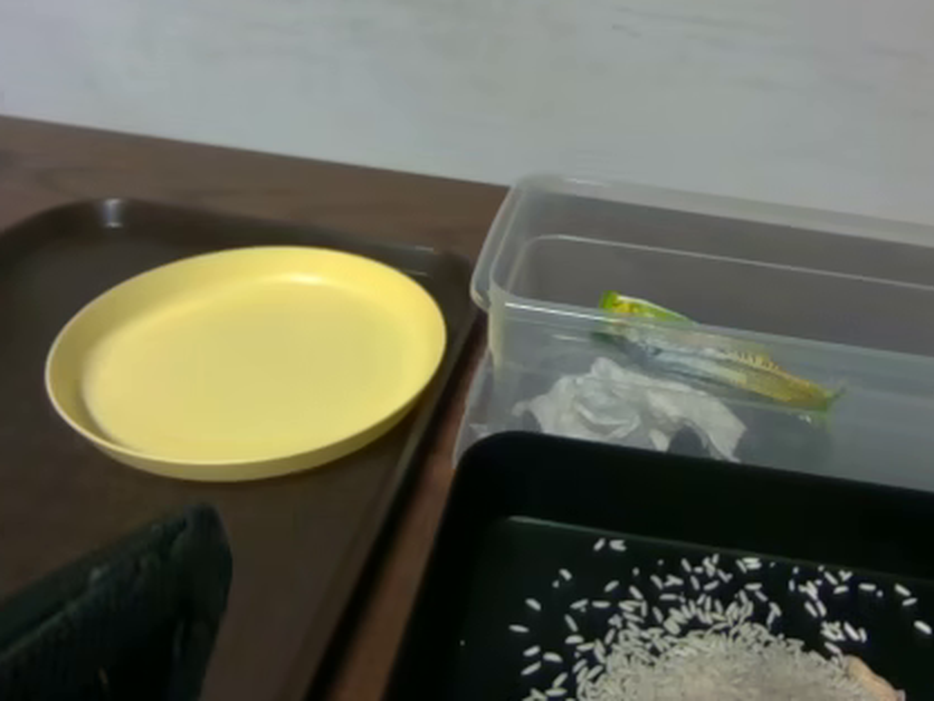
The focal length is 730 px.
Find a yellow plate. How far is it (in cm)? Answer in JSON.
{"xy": [246, 362], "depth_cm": 37.6}
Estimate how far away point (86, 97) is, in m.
0.61
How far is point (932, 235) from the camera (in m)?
0.38
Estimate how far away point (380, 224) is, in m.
0.53
